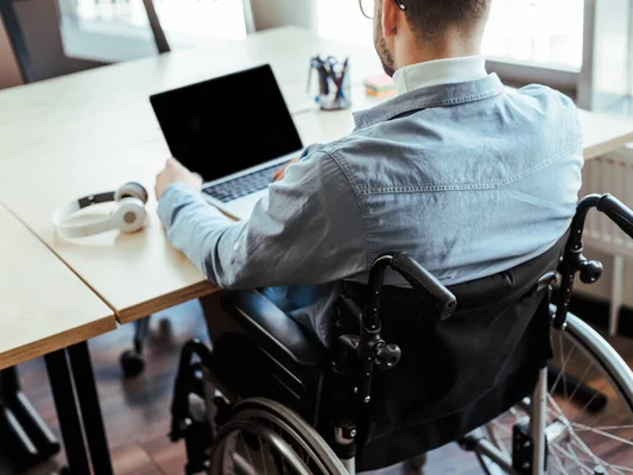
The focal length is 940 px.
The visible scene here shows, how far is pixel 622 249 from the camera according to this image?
2.55 metres

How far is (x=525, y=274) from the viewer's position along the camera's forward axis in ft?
4.52

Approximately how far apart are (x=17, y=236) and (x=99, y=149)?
20.4 inches

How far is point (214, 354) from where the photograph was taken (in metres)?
1.79

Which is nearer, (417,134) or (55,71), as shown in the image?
(417,134)

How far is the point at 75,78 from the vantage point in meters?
2.92

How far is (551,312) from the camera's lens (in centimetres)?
163

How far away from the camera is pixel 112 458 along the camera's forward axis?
2405 millimetres

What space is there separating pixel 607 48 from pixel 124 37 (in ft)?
6.30

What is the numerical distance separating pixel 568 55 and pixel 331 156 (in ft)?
5.39

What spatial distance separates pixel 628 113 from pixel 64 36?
1759 millimetres

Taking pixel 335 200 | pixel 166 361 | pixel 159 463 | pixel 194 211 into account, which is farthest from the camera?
pixel 166 361

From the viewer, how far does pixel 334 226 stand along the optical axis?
4.26 ft

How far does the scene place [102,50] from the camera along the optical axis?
3.36m

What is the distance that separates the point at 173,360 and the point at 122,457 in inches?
17.9

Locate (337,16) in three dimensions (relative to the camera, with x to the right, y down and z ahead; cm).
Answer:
(8, -83, 350)

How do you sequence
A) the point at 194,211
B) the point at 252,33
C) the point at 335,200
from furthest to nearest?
the point at 252,33
the point at 194,211
the point at 335,200

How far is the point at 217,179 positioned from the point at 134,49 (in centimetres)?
175

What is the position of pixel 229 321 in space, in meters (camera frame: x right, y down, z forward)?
(-0.17, 0.17, 1.89)

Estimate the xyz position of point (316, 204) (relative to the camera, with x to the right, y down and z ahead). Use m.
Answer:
(0.00, -0.05, 1.30)

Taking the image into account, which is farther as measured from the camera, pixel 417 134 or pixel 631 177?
pixel 631 177

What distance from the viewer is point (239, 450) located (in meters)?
1.87

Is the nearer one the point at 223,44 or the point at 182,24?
the point at 223,44
